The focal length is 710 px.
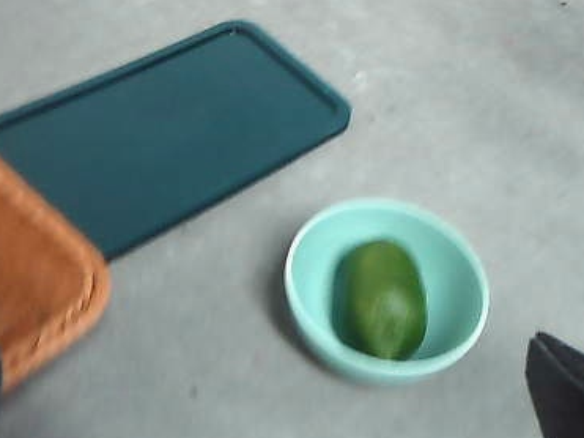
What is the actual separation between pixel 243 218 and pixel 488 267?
0.178m

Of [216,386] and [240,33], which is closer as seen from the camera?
[216,386]

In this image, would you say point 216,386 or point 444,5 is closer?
point 216,386

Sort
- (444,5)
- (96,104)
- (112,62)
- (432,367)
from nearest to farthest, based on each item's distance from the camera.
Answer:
(432,367), (96,104), (112,62), (444,5)

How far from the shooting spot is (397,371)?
16.43 inches

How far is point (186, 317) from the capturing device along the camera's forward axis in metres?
0.463

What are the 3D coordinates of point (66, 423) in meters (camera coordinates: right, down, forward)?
(-0.129, 0.116, 0.412)

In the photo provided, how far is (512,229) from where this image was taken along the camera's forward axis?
53.8cm

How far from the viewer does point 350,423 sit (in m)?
0.432

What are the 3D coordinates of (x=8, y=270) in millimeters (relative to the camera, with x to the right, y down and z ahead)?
(-178, 32, 447)

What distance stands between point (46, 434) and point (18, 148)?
22.3 centimetres

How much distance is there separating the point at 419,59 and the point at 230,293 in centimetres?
30.5

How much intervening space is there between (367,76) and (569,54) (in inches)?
7.91

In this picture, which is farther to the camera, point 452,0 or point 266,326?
point 452,0

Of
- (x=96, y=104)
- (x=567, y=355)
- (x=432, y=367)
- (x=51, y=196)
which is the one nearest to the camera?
(x=567, y=355)

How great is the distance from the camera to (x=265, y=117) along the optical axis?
0.581m

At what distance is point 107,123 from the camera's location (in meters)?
0.556

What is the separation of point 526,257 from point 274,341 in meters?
0.197

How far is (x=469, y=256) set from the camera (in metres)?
0.454

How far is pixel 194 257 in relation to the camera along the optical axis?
0.492m

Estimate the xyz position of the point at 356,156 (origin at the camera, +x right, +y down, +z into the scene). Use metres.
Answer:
(0.051, -0.050, 0.568)

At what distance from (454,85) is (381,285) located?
0.265 metres

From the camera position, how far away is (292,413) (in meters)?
0.431
